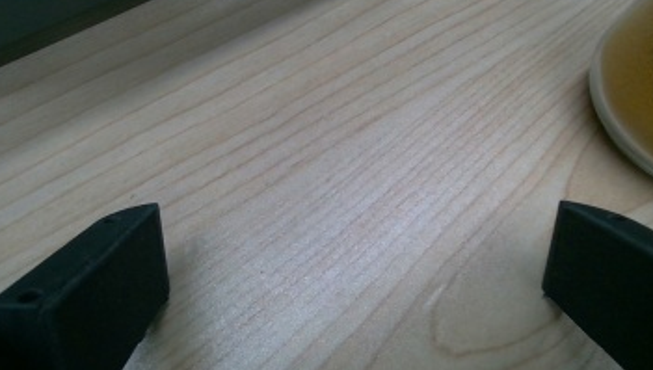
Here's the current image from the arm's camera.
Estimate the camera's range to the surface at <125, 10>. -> Approximately 13.8 centimetres.
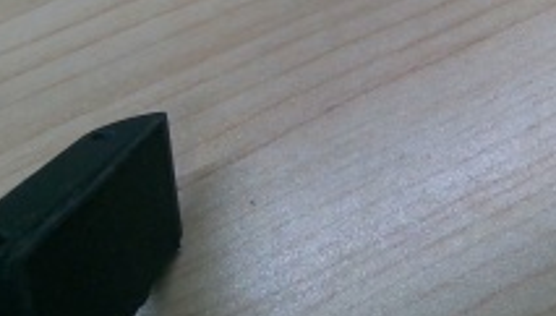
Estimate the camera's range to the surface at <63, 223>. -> Approximately 7.2 centimetres.
